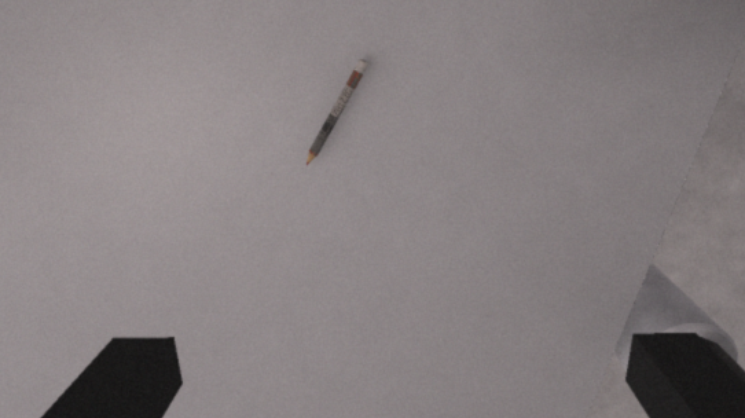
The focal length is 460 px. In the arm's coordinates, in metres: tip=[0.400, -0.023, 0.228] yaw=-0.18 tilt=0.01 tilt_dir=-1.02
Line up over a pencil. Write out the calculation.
Pencil: pixel (337, 109)
Where the gripper would land: (395, 116)
Gap right in the picture ≈ -0.043 m
Gap up in the picture ≈ 0.007 m
Picture right, in the arm's axes = (cos(yaw), sin(yaw)) = (cos(-0.18), sin(-0.18)) = (0.984, -0.179)
Picture up, in the arm's axes = (-sin(yaw), cos(yaw)) = (0.179, 0.984)
Move = gap right × picture right + gap up × picture up = -0.043 × (0.984, -0.179) + 0.007 × (0.179, 0.984) = (-0.041, 0.015) m
Goal = tip + move = (0.400, -0.023) + (-0.041, 0.015) = (0.359, -0.008) m
Distance to move = √((-0.041)² + 0.015²) = 0.044 m
Lined up before the move (within 0.02 m)? 0.044 ≥ 0.02, so no
